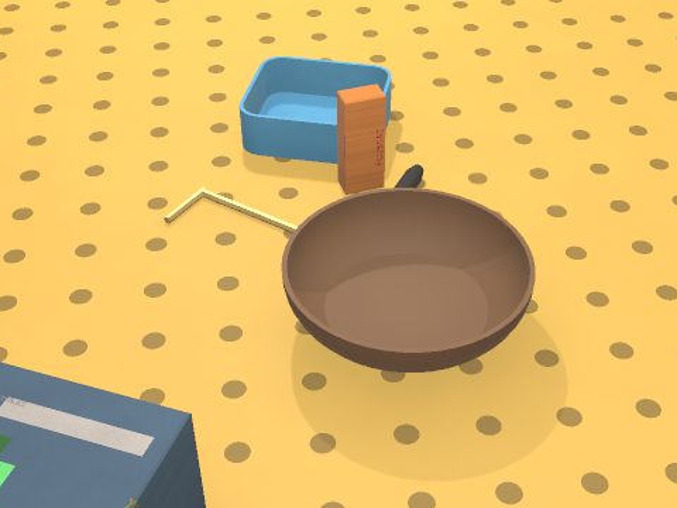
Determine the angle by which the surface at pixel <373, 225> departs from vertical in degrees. 35 deg.
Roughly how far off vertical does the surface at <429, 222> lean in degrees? 33 deg.
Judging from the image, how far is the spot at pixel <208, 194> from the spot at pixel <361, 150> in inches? 3.3 inches.
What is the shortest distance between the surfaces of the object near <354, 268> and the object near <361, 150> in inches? 1.7 inches.
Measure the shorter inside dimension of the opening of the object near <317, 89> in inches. 2.5 inches.
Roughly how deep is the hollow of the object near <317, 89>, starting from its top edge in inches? 0.9 inches.
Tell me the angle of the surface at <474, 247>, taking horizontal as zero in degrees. 48 deg.
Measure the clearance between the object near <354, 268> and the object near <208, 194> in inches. 0.6 inches.
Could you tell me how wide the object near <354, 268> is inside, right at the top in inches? 4.2 inches.
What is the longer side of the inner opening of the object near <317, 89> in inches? 2.9 inches.
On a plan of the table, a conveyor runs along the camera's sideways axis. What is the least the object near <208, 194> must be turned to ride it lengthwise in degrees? 33 deg.
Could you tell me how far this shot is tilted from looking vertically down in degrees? 50 deg.
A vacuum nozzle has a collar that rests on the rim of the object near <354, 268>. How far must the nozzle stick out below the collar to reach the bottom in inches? 1.0 inches.
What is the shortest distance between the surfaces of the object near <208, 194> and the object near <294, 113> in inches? 1.7 inches.
